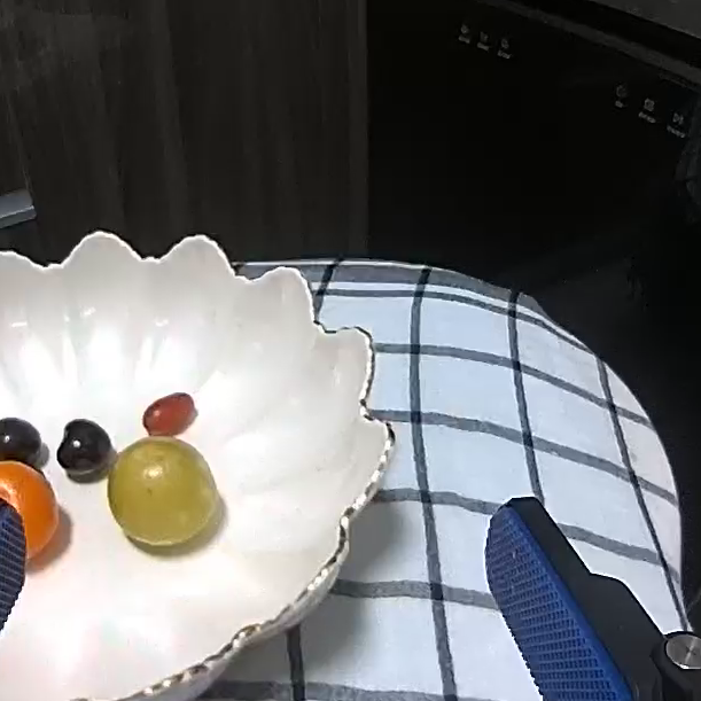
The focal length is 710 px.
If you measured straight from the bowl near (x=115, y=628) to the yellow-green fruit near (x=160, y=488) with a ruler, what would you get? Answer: Approximately 0.064 meters.
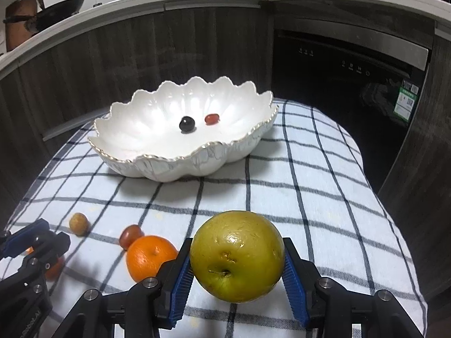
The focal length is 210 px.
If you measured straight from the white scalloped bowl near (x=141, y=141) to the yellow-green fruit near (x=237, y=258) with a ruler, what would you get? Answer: Approximately 0.316 meters.
